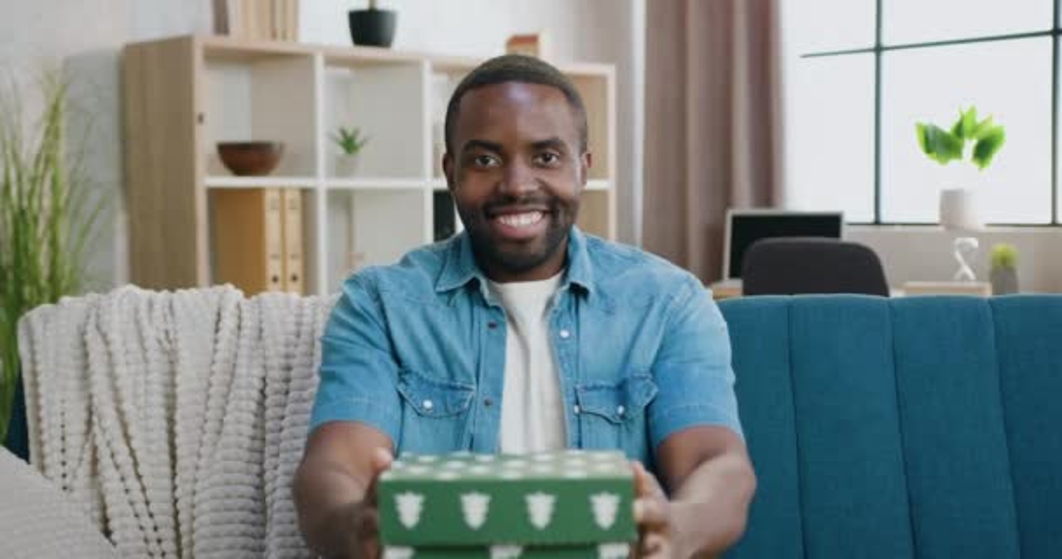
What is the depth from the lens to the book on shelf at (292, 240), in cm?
435.2
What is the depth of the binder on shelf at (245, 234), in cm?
436.3
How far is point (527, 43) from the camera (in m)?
5.082
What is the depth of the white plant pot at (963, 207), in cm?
519.1
